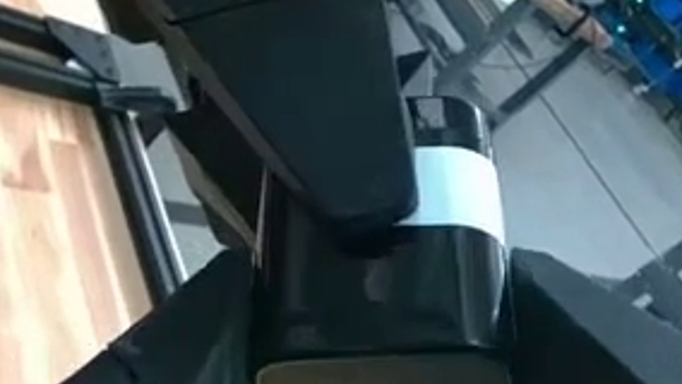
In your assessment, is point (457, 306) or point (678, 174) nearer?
point (457, 306)

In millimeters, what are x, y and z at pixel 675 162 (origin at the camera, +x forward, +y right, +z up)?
(4930, 2087, 191)

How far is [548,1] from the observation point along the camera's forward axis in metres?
3.332

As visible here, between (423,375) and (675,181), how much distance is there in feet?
17.290

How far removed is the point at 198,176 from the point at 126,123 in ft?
1.660

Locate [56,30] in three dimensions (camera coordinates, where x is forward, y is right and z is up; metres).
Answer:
(0.639, -0.237, 0.135)

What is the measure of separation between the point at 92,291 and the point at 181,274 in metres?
0.069

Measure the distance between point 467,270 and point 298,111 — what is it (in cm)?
2.9

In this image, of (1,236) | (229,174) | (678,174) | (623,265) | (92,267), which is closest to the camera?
(229,174)

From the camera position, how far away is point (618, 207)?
453.2 centimetres

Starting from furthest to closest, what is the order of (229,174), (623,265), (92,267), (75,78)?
(623,265)
(75,78)
(92,267)
(229,174)

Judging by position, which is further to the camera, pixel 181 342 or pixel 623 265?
pixel 623 265

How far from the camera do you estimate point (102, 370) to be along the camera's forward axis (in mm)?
71

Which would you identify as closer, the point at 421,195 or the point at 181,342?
the point at 181,342

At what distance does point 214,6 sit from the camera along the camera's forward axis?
0.106 m

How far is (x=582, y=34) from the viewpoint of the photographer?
11.469 feet

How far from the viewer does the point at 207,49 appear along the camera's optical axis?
103 mm

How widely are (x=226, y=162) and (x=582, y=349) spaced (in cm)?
8.6

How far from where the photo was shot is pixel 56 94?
24.35 inches

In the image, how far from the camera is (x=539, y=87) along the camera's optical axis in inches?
151.43

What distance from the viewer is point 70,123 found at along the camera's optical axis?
2.018 ft

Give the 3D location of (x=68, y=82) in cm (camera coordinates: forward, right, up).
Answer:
(61.9, -21.9, 8.8)

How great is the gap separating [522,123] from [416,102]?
14.526 feet
